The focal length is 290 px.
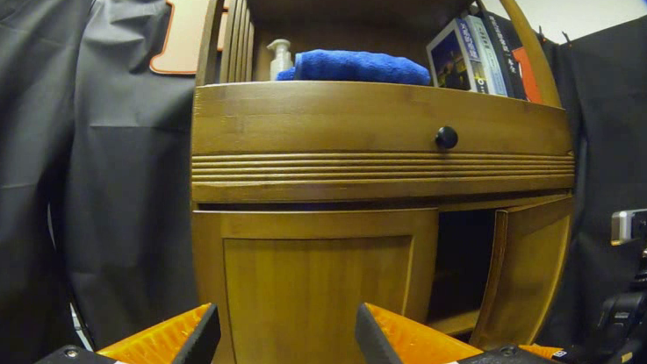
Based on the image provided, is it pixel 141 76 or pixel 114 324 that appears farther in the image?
pixel 141 76

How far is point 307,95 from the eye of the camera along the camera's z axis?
275 mm

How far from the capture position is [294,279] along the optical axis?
281 mm

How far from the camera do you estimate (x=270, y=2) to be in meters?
0.55

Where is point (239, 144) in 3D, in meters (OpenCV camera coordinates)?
(-0.084, -0.043, 0.269)

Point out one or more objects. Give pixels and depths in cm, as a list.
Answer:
- shoe cabinet (378, 141): 28.1 cm
- knob (446, 138): 28.0 cm

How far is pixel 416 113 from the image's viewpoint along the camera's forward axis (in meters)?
0.28

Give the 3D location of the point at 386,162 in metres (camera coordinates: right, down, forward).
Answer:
(0.065, -0.022, 0.281)

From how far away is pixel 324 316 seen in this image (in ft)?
0.94

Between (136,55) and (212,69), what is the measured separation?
0.47 m

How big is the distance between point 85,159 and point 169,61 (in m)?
0.35

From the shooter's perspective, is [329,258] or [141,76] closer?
[329,258]

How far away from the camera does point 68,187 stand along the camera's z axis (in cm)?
40.5

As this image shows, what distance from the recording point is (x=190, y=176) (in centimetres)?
26.3

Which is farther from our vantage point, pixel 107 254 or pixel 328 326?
pixel 107 254

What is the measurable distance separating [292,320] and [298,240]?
0.11m

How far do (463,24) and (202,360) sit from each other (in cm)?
68.8

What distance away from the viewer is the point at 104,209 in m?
0.47
